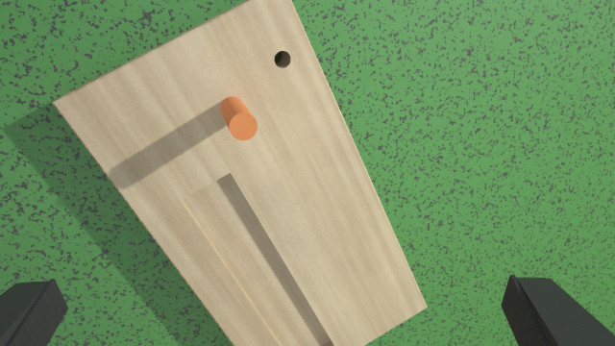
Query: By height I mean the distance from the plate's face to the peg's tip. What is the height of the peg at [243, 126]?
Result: approx. 1 inch
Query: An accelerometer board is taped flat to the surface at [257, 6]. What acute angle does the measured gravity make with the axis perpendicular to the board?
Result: approx. 0 deg
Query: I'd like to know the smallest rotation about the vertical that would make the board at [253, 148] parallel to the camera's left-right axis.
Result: approx. 64 deg
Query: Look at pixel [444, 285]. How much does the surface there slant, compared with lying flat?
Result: approx. 0 deg
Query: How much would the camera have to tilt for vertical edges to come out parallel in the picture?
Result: approx. 65 deg
